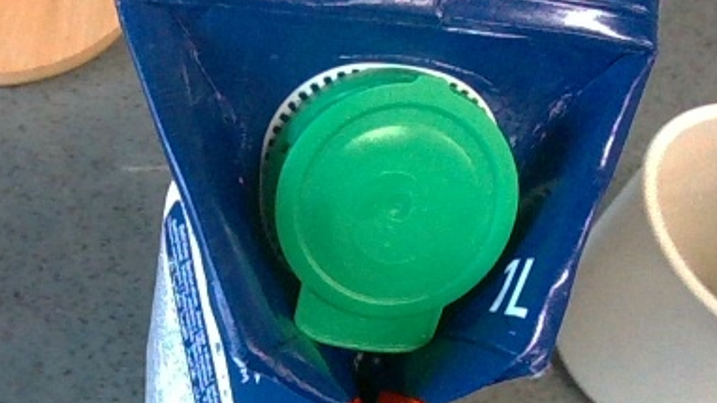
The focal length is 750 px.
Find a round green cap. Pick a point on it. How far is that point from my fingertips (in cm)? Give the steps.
Where the fingertips would meet: at (350, 386), depth ≈ 10.2 cm
Round green cap: at (388, 208), depth ≈ 8.8 cm
Forward = object depth - fingertip depth = 8.8 - 10.2 = -1.4 cm
Right of the fingertips ≈ 0.3 cm
Down from the fingertips ≈ -2.4 cm
Total distance = sqrt(forward^2 + right^2 + down^2) = sqrt((-1.4)^2 + 0.3^2 + (-2.4)^2) = 2.8 cm
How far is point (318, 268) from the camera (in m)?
0.089
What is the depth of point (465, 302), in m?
0.096
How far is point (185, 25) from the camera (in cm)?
8.9
